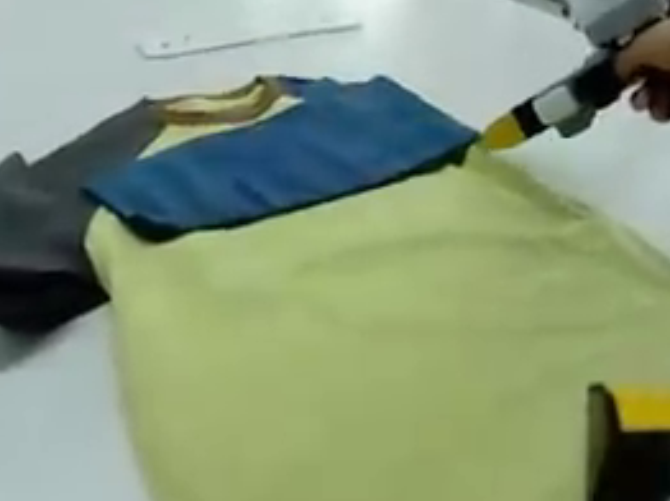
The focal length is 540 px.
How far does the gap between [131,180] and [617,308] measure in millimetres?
334

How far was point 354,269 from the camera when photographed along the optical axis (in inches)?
12.72

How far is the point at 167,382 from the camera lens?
24.9cm

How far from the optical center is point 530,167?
17.63 inches

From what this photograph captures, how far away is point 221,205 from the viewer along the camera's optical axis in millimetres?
343

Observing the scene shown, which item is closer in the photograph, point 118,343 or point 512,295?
point 118,343

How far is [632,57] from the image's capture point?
0.320 metres

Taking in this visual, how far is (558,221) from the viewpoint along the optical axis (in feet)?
1.271

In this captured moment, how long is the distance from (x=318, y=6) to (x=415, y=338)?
611 mm

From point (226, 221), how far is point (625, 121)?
48.5 cm

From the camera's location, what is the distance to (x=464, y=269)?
33.6 centimetres

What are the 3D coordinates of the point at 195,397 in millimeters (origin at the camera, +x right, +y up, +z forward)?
(-64, -71, 245)

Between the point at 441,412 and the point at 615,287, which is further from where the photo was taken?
the point at 615,287

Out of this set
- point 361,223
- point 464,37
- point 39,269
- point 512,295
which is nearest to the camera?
point 39,269

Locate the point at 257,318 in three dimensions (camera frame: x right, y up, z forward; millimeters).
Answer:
(-41, -36, 285)

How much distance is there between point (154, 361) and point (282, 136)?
0.224 meters

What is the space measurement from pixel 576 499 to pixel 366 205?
235 millimetres

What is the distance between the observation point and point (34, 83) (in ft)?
1.531

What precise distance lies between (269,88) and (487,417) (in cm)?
35.3

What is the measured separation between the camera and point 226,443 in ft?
0.755

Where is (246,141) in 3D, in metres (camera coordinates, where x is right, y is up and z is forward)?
(-0.068, 0.083, 0.407)

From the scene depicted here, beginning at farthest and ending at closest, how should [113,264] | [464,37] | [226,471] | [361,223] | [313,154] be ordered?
1. [464,37]
2. [313,154]
3. [361,223]
4. [113,264]
5. [226,471]

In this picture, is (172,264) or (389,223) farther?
(389,223)
